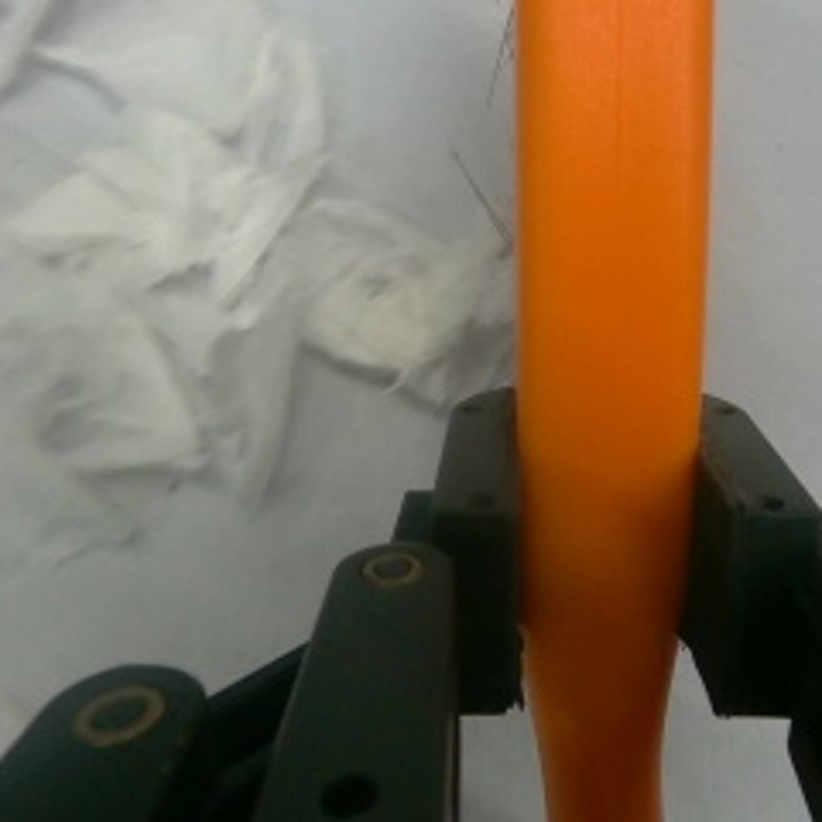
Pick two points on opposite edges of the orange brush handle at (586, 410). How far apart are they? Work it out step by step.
Physical size ≈ 2.1 cm
Opposite edges: (518, 410), (700, 411)
Size in pixels = √((700 - 518)² + (411 - 410)²) = 182 px
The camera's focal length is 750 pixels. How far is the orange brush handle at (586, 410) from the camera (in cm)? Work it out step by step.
Depth = focal length × physical size / size in pixels = 750 × 2.1 / 182 = 8.7 cm
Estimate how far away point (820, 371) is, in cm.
16.8
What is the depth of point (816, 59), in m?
0.178
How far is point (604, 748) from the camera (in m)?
0.096
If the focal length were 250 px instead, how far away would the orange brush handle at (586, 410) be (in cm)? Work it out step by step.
Depth = focal length × physical size / size in pixels = 250 × 2.1 / 182 = 2.9 cm
